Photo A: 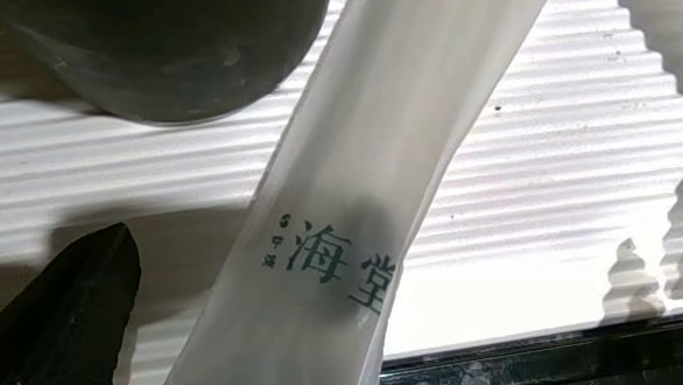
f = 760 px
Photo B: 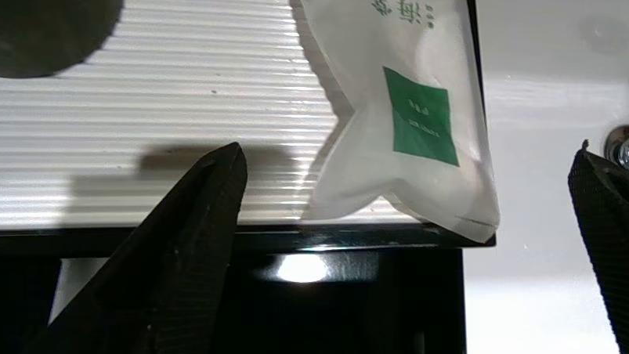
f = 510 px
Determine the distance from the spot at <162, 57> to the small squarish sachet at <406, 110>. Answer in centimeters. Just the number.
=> 8.3
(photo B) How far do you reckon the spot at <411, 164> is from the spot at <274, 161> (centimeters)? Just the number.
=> 4.9
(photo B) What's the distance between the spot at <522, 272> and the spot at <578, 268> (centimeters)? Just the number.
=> 5.2
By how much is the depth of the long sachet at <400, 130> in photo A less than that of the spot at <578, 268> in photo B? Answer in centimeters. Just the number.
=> 25.7
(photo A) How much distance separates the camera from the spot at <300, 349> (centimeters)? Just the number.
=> 11.9
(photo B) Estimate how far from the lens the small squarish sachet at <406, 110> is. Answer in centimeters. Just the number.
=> 15.1
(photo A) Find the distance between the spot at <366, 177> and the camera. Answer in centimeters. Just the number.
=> 12.8
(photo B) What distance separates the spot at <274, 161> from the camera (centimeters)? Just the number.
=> 17.1
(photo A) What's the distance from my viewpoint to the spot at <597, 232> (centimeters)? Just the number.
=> 14.4
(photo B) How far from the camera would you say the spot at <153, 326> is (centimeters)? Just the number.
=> 8.3
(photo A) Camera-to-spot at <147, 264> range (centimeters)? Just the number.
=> 13.7
